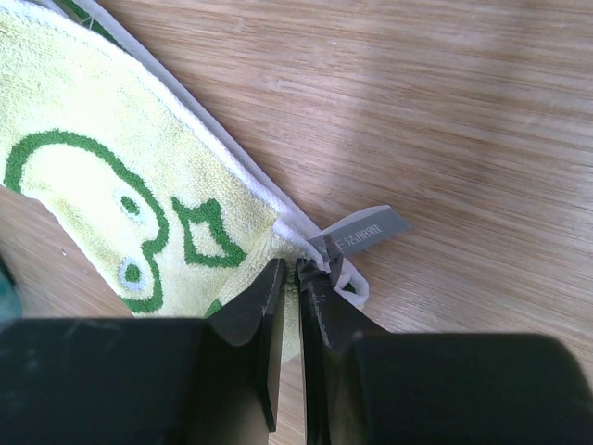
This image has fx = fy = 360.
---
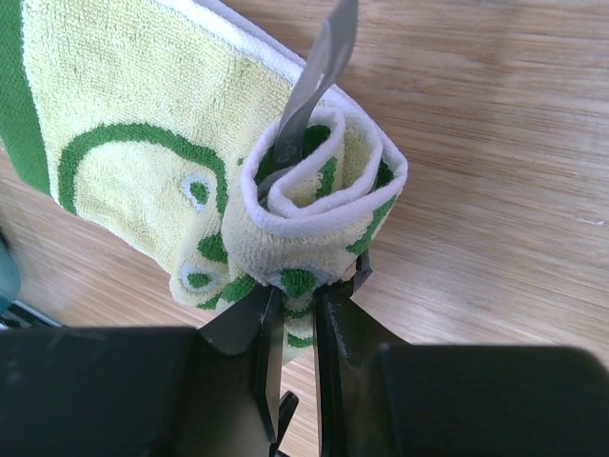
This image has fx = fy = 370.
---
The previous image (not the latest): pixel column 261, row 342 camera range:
80 mm
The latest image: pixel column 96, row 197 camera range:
181 mm
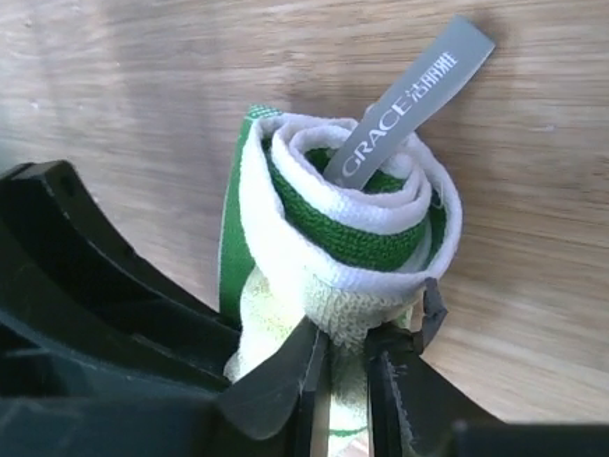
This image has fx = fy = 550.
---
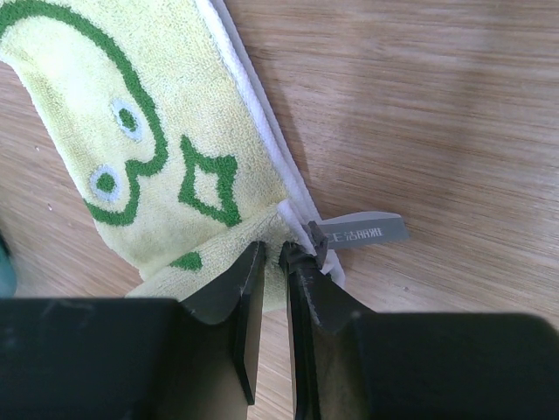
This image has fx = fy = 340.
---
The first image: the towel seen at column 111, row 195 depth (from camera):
186 mm
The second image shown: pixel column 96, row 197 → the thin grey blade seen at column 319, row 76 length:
131 mm
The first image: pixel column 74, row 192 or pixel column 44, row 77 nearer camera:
pixel column 44, row 77
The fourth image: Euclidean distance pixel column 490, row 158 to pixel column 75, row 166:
195 mm
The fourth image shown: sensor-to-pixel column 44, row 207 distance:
283 mm
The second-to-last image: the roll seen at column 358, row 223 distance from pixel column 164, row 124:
156 mm
